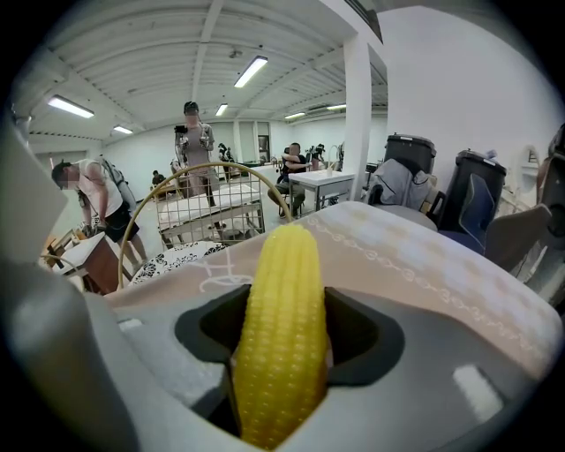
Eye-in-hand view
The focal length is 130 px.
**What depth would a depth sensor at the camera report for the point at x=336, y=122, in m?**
From the viewpoint of this photo, the point at x=336, y=122 is 4.05 m away.

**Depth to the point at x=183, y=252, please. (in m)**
Looking through the camera, the point at x=183, y=252 is about 0.37 m away.

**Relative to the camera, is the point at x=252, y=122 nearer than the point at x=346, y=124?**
No.

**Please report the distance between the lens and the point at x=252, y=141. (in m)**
The range from the camera to the point at x=252, y=141 is 4.91 m.

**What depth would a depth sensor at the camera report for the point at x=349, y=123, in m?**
The z-distance from the camera to the point at x=349, y=123 is 1.28 m.

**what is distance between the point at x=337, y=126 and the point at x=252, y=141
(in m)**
Measured in 3D, the distance from the point at x=337, y=126 to the point at x=252, y=141 is 3.37 m.

